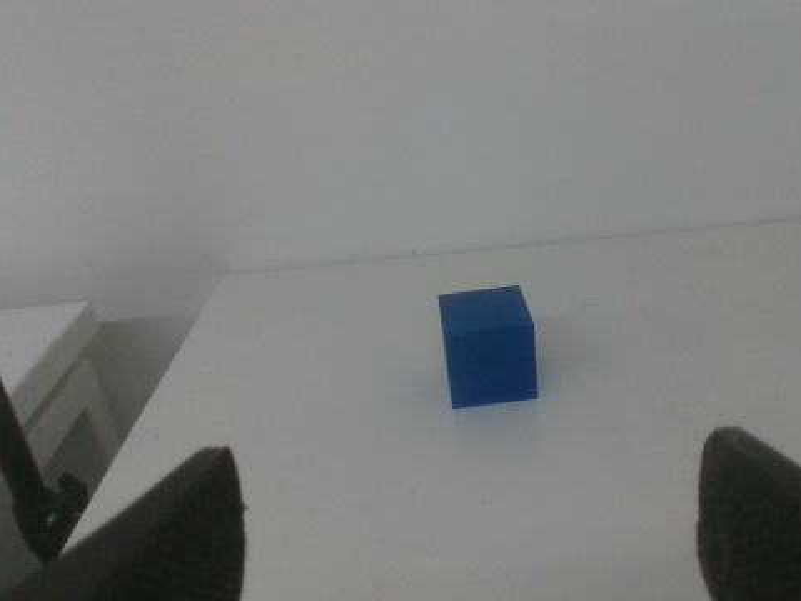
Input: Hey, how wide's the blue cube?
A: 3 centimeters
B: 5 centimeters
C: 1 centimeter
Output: B
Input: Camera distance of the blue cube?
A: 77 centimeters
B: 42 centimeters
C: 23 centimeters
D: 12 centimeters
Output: B
